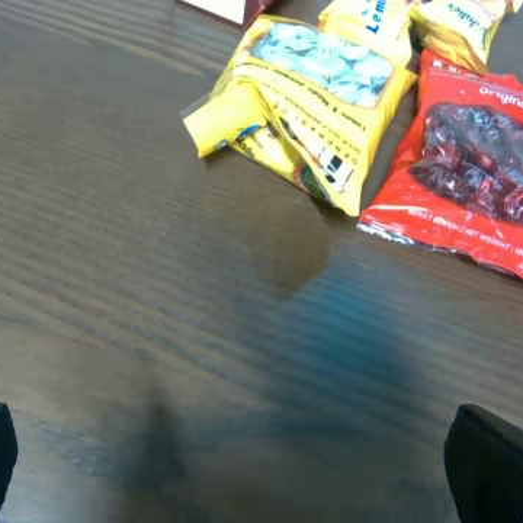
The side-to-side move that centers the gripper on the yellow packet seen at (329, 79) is 55mm to the right.
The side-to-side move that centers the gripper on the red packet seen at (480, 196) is 123mm to the right.
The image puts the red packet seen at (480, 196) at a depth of 228mm.
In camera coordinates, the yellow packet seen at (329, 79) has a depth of 254mm.
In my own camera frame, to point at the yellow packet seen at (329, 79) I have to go up.
